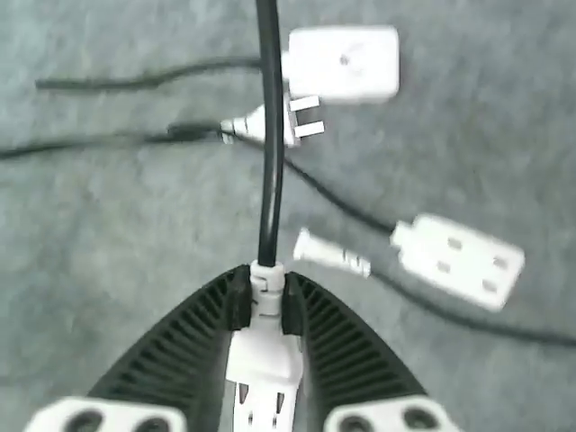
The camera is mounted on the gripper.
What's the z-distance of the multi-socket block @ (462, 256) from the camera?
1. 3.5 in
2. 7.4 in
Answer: 2
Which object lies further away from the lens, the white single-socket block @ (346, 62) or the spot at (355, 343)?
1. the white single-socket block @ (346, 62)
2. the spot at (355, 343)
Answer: 1
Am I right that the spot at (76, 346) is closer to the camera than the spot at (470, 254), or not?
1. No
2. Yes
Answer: 1
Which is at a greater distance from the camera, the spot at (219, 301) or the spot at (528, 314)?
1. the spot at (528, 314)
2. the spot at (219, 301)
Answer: 1
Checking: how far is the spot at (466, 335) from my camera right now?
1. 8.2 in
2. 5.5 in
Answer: 1
